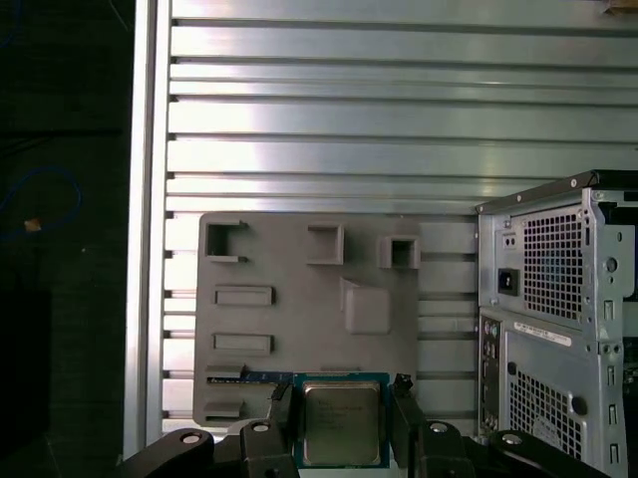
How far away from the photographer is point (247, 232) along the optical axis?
1.291ft

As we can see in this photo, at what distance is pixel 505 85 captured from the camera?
40.9cm

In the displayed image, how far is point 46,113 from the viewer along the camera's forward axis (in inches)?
49.05

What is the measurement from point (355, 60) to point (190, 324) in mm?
318

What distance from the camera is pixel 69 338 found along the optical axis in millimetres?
1224

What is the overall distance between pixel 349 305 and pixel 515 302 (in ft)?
0.599

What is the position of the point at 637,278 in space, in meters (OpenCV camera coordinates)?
(0.191, 0.020, 0.233)

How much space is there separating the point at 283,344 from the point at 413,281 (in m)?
0.143

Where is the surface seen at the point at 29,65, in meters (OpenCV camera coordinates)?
(-0.921, -0.573, 1.248)

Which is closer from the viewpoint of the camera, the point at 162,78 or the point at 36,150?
the point at 162,78

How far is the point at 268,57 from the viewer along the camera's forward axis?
406mm

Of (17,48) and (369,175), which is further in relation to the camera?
(17,48)

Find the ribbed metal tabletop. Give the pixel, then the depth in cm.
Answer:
(349, 101), 40.6 cm

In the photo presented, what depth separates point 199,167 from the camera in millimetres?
401

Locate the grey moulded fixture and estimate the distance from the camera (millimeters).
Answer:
(299, 269), 392 millimeters

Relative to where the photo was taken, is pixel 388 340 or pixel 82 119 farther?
pixel 82 119

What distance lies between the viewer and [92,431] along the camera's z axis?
1.222 metres

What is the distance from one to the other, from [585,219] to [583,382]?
101mm

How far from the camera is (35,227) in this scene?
1.237 metres
